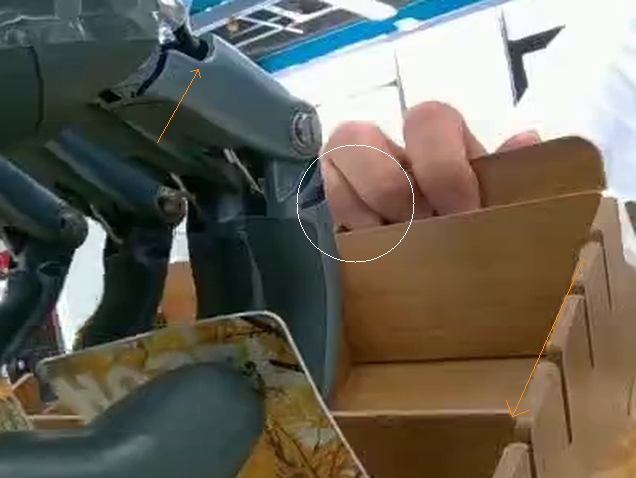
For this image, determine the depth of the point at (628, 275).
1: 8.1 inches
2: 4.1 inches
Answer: 1: 8.1 inches
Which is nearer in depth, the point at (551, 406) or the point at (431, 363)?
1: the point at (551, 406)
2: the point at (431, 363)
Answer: 1: the point at (551, 406)
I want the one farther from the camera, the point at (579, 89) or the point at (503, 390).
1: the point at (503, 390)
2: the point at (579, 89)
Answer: 2: the point at (579, 89)
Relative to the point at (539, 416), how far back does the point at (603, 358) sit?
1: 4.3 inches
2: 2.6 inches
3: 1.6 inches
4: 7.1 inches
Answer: 3: 1.6 inches
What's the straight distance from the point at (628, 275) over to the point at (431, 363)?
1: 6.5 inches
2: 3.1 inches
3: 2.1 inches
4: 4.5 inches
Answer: 2: 3.1 inches
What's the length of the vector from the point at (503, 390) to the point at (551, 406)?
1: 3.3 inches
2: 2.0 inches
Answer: 1: 3.3 inches
